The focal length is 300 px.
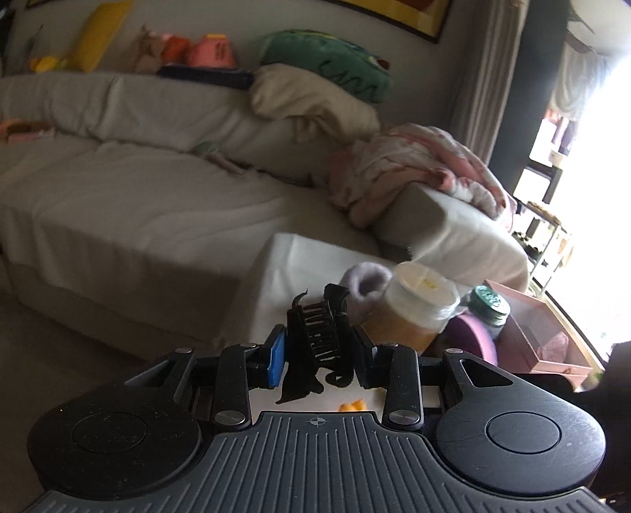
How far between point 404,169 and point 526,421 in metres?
0.74

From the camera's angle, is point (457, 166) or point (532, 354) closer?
point (532, 354)

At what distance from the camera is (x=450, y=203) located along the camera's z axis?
559 millimetres

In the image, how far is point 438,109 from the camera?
1.09 m

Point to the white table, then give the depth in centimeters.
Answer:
(276, 253), 43.0 centimeters

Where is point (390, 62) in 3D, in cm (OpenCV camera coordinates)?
(31.0, -83.3, 101.4)

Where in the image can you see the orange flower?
[352, 405]

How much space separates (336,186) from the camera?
3.013 feet

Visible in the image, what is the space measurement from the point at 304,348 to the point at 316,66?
978 mm

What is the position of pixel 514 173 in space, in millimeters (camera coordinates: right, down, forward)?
(809, -354, 975)

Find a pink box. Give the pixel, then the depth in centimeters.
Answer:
(544,335), 44.1 centimeters

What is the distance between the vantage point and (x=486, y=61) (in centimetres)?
71.4

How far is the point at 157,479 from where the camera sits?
38mm

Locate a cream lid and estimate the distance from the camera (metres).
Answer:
(417, 300), 0.256 metres

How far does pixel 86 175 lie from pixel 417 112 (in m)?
1.23

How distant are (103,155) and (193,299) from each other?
24.37 inches

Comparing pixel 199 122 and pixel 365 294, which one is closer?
pixel 365 294

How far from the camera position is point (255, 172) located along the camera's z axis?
0.93 meters

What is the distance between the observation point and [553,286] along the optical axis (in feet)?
6.40

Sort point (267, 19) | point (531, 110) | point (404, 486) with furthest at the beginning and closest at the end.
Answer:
point (267, 19) → point (531, 110) → point (404, 486)

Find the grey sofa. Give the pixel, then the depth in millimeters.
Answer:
(137, 190), 593 millimeters

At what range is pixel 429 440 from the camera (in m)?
0.05
